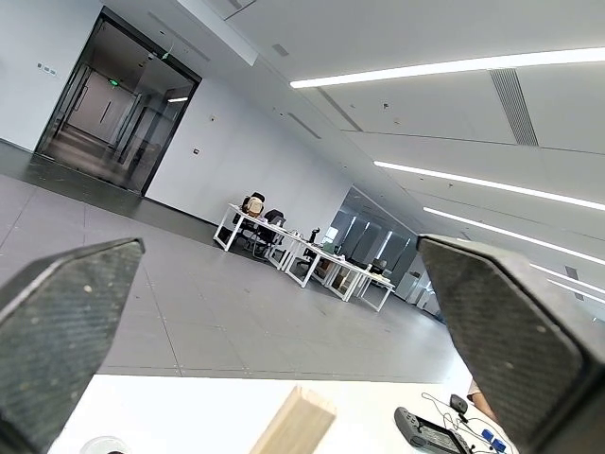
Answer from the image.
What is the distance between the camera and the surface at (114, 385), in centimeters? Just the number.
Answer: 42.2
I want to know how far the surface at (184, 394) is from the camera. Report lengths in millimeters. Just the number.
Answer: 477
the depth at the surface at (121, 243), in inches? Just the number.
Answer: 3.2
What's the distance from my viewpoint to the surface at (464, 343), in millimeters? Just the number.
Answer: 71
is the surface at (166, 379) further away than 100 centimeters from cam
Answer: No.
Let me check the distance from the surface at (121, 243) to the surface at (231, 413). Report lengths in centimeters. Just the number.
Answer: 50.7
